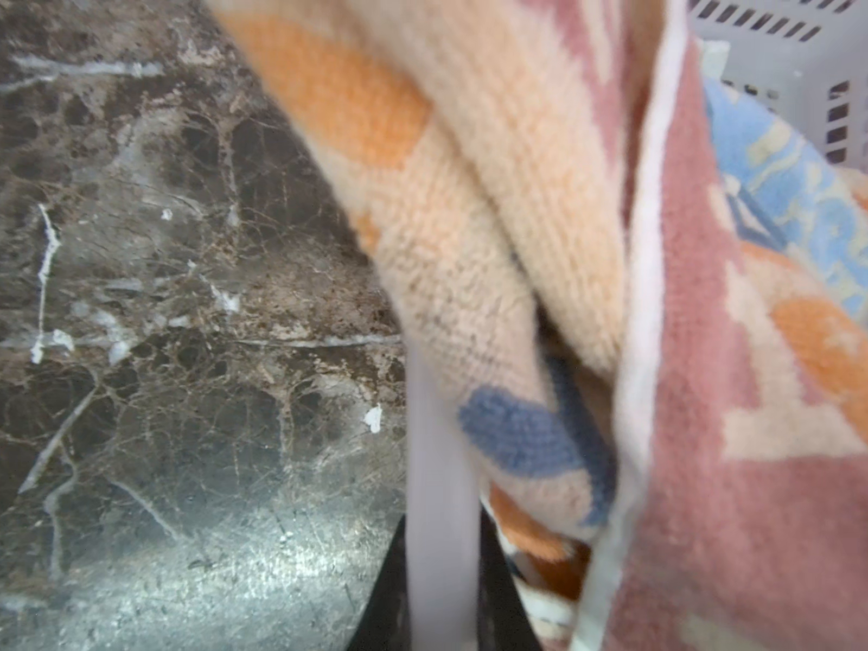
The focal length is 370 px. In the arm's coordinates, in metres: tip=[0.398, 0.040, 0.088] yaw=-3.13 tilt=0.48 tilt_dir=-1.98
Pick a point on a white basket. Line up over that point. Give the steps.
White basket: at (853, 66)
Spot straight below the gripper: (437, 535)
Error right in the picture ≈ 0.231 m
Error up in the picture ≈ 0.172 m
Picture right, in the arm's axes = (cos(yaw), sin(yaw)) = (cos(-3.13), sin(-3.13)) = (-1.000, -0.012)
Picture up, in the arm's axes = (-sin(yaw), cos(yaw)) = (0.012, -1.000)
Move = error right × picture right + error up × picture up = 0.231 × (-1.000, -0.012) + 0.172 × (0.012, -1.000) = (-0.229, -0.175) m
New position = tip + move = (0.398, 0.040) + (-0.229, -0.175) = (0.169, -0.135) m
Length of the move = √((-0.229)² + (-0.175)²) = 0.288 m
Lined up already (within 0.02 m)? 0.288 ≥ 0.02, so no
